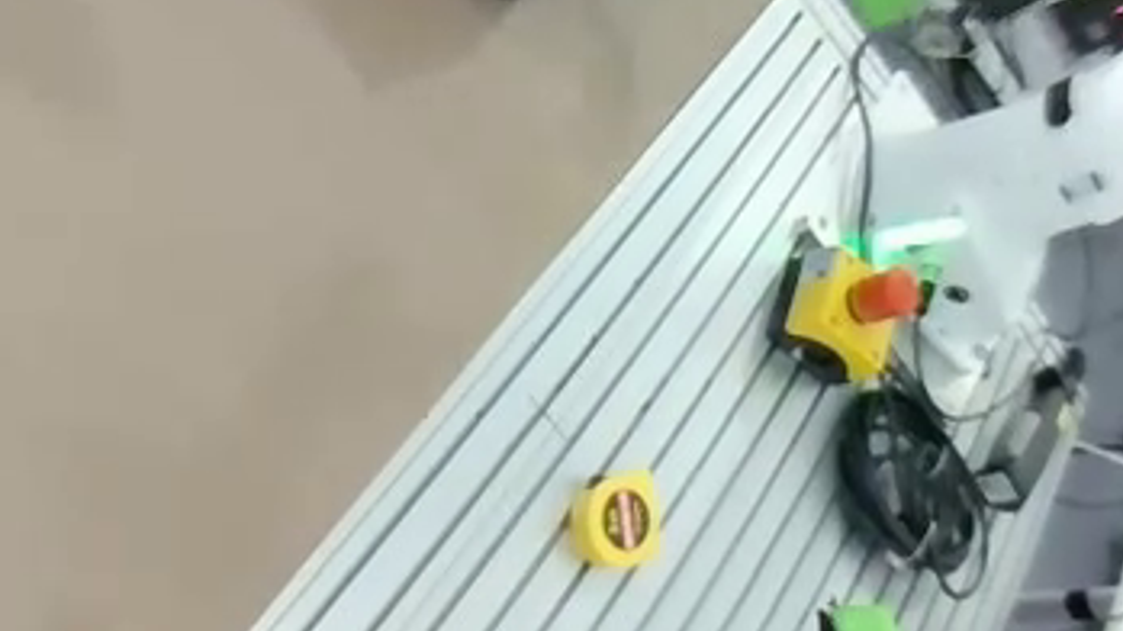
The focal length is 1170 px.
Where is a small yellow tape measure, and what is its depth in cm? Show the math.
Position in the image: (616, 519)
Endpoints: (614, 474), (614, 568)
Apparent span = 568 − 474 = 94 px
Real span ≈ 5.8 cm
Distance from the camera = focal length × real span ÷ apparent span = 1170 × 5.8 ÷ 94 = 72.2 cm
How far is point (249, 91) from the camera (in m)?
0.502
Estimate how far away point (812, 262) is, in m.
0.868
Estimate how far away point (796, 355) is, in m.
0.872
